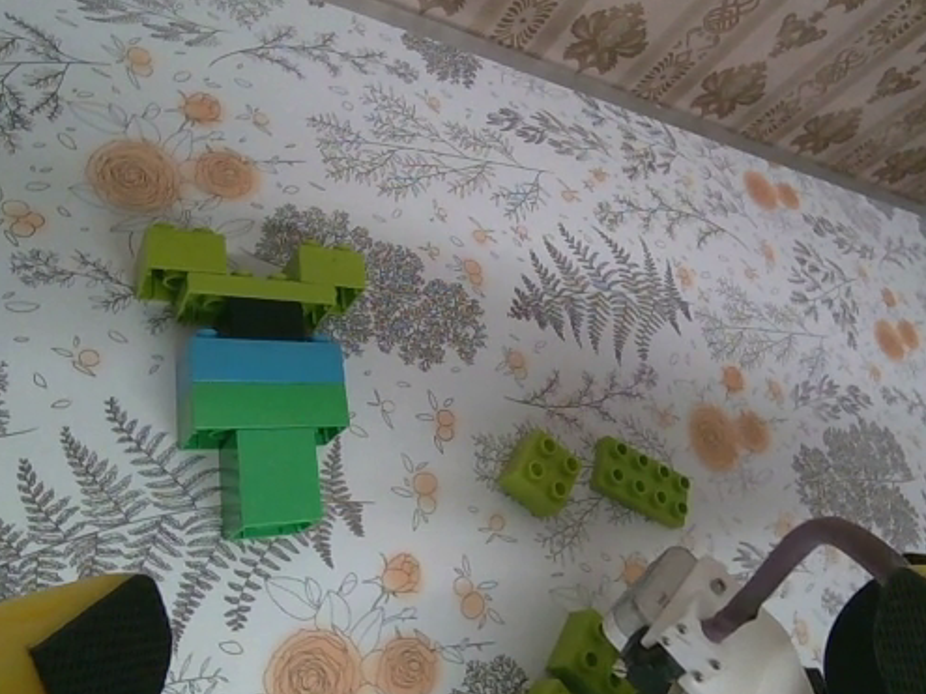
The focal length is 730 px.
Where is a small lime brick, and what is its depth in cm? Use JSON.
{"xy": [539, 476], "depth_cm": 36.5}
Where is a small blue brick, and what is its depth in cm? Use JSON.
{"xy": [219, 360], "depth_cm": 29.1}
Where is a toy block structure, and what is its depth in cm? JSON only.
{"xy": [625, 476], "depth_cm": 40.7}
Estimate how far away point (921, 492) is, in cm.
58.6
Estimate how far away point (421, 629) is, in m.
0.33
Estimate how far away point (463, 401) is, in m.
0.39
